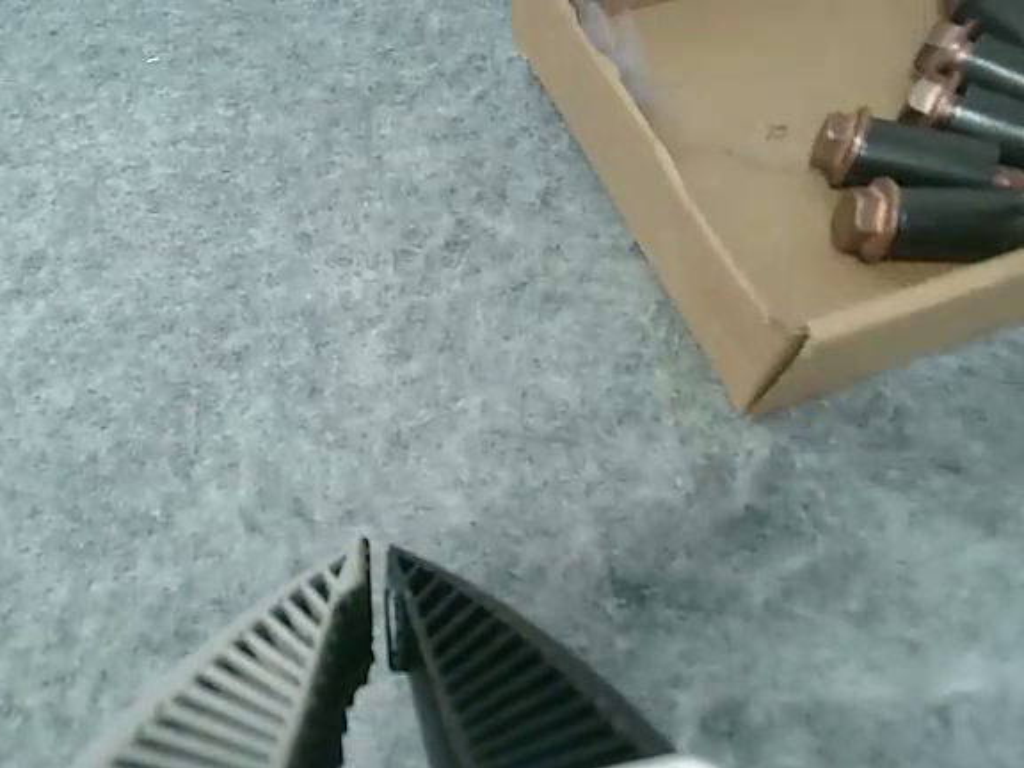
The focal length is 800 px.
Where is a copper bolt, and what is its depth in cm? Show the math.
Position in the image: (864, 223)
Opposite edges: (837, 204), (897, 227)
Size in the image = √((897 − 837)² + (227 − 204)²) = 64 px
Physical size ≈ 1.9 cm
Distance = focal length × physical size ÷ size in the image = 800 × 1.9 ÷ 64 = 23.8 cm
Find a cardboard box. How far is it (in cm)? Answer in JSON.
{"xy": [717, 196], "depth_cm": 24.6}
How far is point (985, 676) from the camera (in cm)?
18.8
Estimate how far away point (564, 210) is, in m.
0.241
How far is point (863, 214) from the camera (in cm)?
22.3
